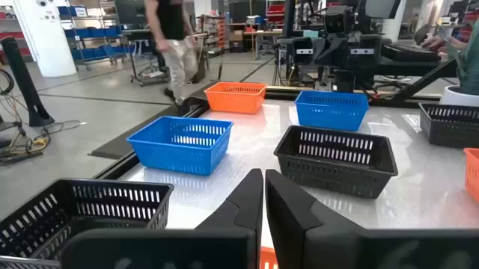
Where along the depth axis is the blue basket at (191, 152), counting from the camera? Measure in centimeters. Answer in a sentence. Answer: The distance between the lens and the blue basket at (191, 152) is 44.9 cm.
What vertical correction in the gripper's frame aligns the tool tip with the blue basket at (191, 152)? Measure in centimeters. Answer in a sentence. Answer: The up/down offset of the blue basket at (191, 152) from the tool axis, in the gripper's own frame, is 12.3 cm down.
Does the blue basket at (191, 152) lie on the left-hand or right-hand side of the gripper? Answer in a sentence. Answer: The blue basket at (191, 152) lies to the gripper's left.
